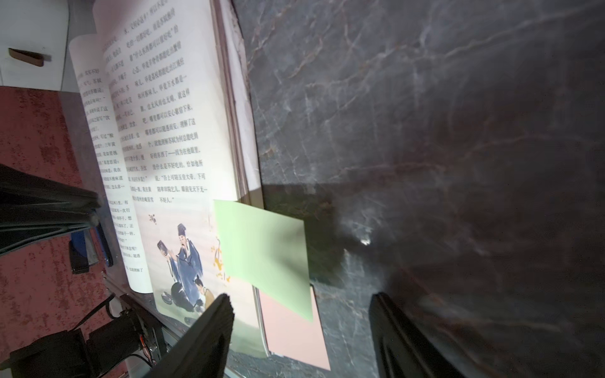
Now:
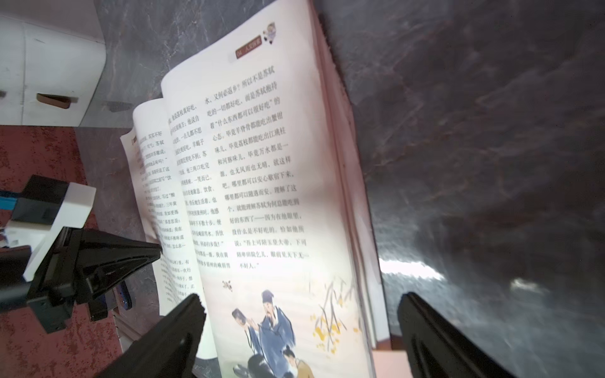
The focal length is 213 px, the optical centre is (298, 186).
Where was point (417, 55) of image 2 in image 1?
out of view
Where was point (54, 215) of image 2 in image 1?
out of view
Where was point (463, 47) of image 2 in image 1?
out of view
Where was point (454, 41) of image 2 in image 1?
out of view
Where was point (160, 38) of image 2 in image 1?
out of view
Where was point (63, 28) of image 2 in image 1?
out of view
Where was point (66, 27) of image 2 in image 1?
out of view
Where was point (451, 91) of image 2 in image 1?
out of view
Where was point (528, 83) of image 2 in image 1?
out of view
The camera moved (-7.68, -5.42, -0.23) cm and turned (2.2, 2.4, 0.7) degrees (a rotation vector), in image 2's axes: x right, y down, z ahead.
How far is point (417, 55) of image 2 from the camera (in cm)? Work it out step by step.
Match in image 1: out of view, so can't triangulate
Estimated depth ≈ 10.5 cm
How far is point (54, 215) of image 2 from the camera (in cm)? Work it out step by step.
Match in image 1: out of view, so can't triangulate
Estimated depth ≈ 19.0 cm
